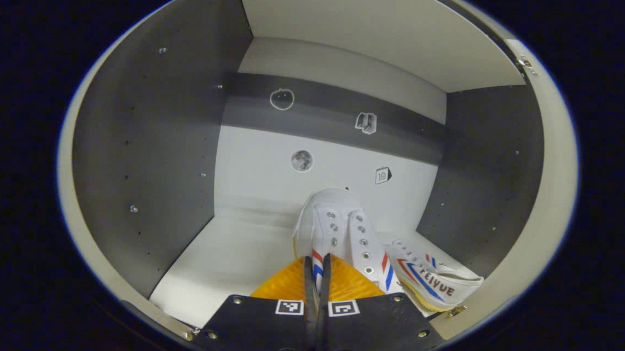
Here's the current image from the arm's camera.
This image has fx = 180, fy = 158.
> I'd like the distance from the camera to point column 302, row 71. Answer in mm.
about 249 millimeters
> Seen from the camera, which is farther off, point column 391, row 226 or point column 294, row 83?
point column 391, row 226
> distance camera point column 378, row 100
Answer in mm.
about 281 millimeters
> Quick sanity check: point column 432, row 161 more than 560 millimeters out from the camera?
no
